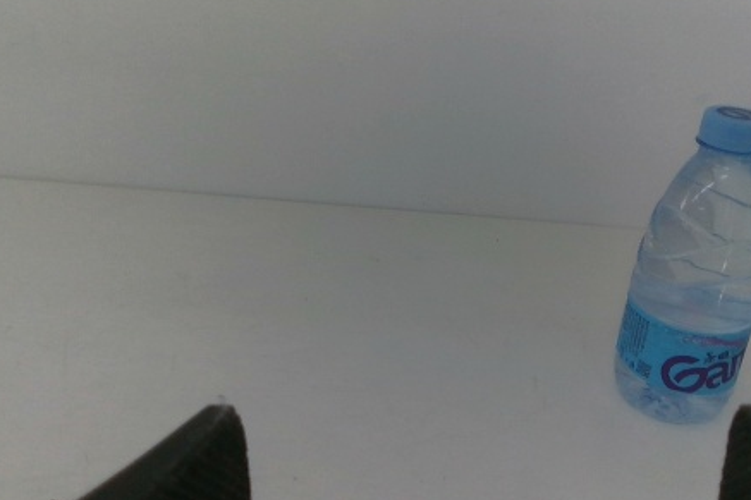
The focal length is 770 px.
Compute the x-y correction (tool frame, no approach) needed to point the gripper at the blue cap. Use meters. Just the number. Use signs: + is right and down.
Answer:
(0.120, -0.006)
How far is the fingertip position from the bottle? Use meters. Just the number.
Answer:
0.281
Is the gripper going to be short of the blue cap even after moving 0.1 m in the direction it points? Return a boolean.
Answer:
true
